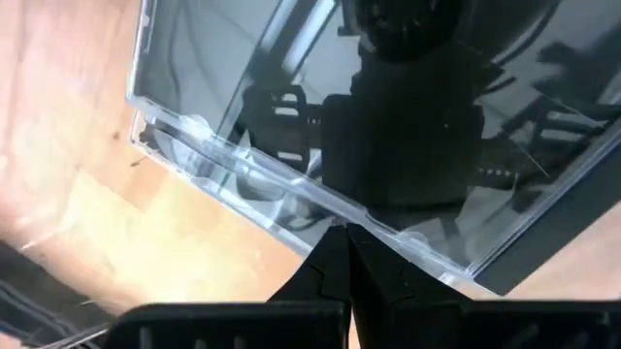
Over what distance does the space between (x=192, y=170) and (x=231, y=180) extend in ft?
0.07

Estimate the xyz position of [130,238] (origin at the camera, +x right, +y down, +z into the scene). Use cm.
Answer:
(-11.5, 3.9, 19.6)

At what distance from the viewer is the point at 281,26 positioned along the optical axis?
0.364ft

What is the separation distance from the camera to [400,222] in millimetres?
128

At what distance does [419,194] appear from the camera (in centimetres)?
12.2

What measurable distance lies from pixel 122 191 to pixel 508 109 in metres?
0.19

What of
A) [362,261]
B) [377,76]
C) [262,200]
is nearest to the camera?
[362,261]

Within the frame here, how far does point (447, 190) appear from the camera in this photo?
119 millimetres

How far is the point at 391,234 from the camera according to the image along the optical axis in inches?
5.16

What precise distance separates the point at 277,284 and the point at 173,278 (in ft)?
0.24

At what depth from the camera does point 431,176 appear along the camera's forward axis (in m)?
0.12

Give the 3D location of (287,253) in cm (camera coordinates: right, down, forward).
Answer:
(-1.4, 4.1, 16.8)

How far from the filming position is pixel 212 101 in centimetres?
13.2

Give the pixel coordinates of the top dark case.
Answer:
[290, 194]

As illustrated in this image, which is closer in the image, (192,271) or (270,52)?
(270,52)

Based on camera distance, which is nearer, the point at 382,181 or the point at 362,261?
the point at 362,261

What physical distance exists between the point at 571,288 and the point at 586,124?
7.7 cm

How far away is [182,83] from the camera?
0.435 ft
